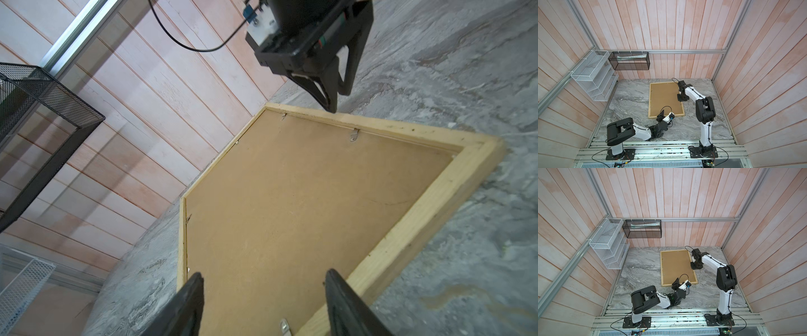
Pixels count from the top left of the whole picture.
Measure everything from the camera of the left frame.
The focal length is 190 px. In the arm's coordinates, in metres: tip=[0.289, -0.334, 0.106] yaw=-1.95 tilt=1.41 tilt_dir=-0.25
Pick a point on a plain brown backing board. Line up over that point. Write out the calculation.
Plain brown backing board: at (291, 203)
Spot straight below the gripper: (334, 325)
Error right in the picture: about -0.018 m
Error up in the picture: about 0.121 m
Picture right, in the arm's axes = (cos(yaw), sin(yaw)) = (cos(-1.95), sin(-1.95)) = (-0.370, -0.929)
Picture up, in the arm's axes = (-sin(yaw), cos(yaw)) = (0.929, -0.370)
Move = error right * picture right + error up * picture up = -0.018 * (-0.370, -0.929) + 0.121 * (0.929, -0.370) = (0.119, -0.028) m
Goal = tip + move = (0.289, -0.334) + (0.119, -0.028) = (0.408, -0.362) m
Distance to move = sqrt(0.119^2 + (-0.028)^2) = 0.122 m
Lined up already (within 0.02 m)? 0.122 >= 0.02, so no
